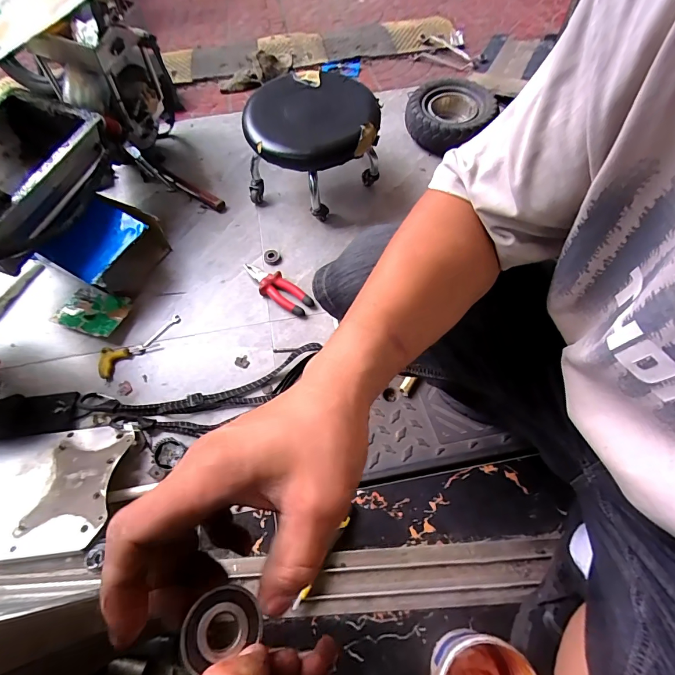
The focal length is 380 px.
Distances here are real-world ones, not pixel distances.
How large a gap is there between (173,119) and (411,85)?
2.671 ft

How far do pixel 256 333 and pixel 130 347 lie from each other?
279 millimetres

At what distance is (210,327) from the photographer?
85.4cm

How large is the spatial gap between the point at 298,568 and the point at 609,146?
0.921 feet

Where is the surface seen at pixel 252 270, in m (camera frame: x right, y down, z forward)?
(-0.204, -0.161, 0.906)

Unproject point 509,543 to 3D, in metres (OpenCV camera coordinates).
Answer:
(0.259, 0.311, 0.571)

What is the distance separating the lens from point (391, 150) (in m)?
1.104

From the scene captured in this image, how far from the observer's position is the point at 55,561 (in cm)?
58.6

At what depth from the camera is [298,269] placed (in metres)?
0.917

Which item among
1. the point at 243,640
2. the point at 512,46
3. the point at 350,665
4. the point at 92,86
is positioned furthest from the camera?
the point at 512,46

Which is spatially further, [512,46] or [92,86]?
[512,46]

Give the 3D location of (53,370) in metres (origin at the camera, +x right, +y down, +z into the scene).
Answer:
(-0.620, 0.072, 0.825)

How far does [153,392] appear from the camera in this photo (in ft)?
2.582

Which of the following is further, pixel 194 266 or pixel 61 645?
pixel 194 266

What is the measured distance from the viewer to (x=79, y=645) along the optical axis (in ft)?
0.957

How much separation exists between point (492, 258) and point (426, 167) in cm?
85.6

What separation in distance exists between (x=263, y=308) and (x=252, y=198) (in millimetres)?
329

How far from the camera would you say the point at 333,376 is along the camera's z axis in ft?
0.744

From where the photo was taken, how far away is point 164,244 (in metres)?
0.943

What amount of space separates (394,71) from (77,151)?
108.1cm

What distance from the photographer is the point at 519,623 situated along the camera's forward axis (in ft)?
1.689

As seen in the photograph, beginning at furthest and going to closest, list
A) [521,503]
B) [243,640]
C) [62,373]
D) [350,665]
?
[62,373], [521,503], [350,665], [243,640]

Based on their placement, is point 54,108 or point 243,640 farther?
point 54,108
